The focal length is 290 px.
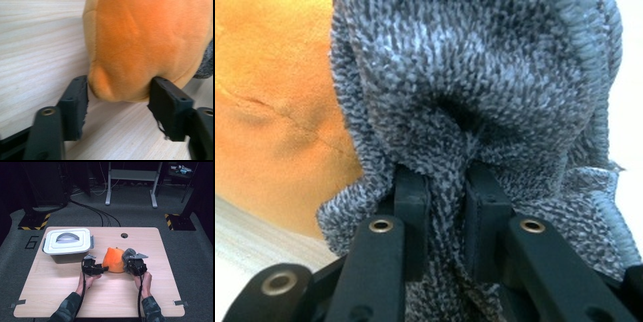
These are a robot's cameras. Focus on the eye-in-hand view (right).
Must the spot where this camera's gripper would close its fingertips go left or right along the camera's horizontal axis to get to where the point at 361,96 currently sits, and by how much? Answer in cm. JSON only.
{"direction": "left", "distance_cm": 2.1}

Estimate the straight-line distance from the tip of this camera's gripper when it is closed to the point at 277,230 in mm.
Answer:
100

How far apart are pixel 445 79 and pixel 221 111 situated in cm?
7.0

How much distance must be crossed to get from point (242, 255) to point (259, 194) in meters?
0.069

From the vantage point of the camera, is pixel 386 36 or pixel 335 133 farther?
pixel 335 133

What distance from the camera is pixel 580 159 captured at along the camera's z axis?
0.100 metres

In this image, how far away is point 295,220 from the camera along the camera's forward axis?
9.6 centimetres

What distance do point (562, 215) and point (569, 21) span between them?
53mm

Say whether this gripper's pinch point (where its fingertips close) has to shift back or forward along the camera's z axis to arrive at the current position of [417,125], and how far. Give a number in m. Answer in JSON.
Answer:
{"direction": "back", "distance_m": 0.037}

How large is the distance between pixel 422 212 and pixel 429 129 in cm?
2.2

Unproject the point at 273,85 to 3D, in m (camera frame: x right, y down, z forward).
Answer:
(-0.046, -0.022, 0.083)

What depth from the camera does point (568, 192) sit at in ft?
0.313

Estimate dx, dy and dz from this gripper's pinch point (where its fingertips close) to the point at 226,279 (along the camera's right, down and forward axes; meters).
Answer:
(-0.105, 0.053, 0.027)

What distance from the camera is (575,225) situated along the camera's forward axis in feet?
0.284

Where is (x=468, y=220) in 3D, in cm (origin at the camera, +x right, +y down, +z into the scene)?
(1.1, 1.6, 8.1)

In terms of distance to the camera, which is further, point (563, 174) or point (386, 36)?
point (563, 174)

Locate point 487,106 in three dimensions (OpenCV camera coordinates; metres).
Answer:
(0.015, -0.014, 0.076)

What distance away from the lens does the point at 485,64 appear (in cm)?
7.1

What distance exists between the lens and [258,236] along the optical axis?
0.151 m

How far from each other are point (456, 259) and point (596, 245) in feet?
0.128

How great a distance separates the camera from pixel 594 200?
9.0cm

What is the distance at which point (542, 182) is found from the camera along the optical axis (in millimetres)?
97

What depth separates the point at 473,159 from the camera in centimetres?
9.3
